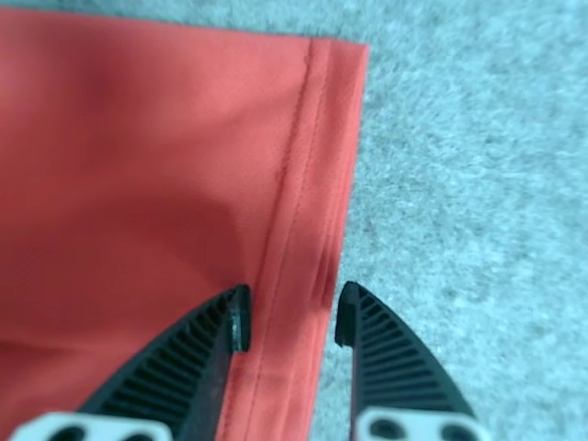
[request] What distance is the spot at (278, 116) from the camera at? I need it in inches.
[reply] Around 5.6 inches.
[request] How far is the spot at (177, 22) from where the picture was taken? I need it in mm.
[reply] 149 millimetres or so.
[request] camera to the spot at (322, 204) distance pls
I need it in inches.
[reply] 5.5 inches, roughly.
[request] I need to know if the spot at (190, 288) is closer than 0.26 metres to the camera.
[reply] Yes.
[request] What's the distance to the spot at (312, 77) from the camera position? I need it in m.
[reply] The depth is 0.142 metres.
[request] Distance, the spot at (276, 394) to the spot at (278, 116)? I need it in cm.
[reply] About 9.4 centimetres apart.
